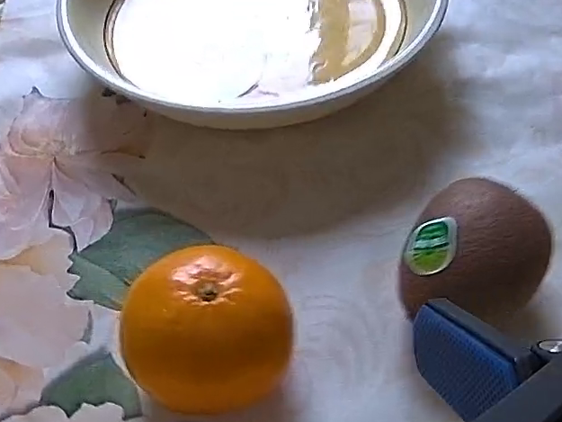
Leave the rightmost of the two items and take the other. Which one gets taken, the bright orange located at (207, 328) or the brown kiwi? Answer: the bright orange
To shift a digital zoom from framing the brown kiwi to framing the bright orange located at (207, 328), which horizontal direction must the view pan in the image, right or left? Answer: left
